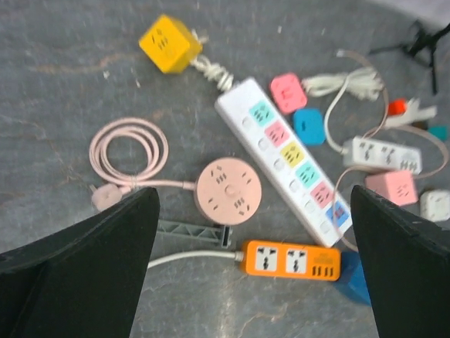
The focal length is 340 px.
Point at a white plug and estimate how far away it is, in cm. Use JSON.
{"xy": [437, 198], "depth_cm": 65.2}
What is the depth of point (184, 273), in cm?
48.0
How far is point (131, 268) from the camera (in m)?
0.12
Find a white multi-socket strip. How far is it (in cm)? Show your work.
Position in the image: (246, 109)
Edge pixels: (232, 89), (339, 234)
Span in the image = √((339 - 232)² + (234 - 89)²) = 180 px
Actual span ≈ 29.5 cm
Distance from the camera = focal length × actual span / span in the image = 340 × 29.5 / 180 = 55.7 cm
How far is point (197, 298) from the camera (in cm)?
47.8
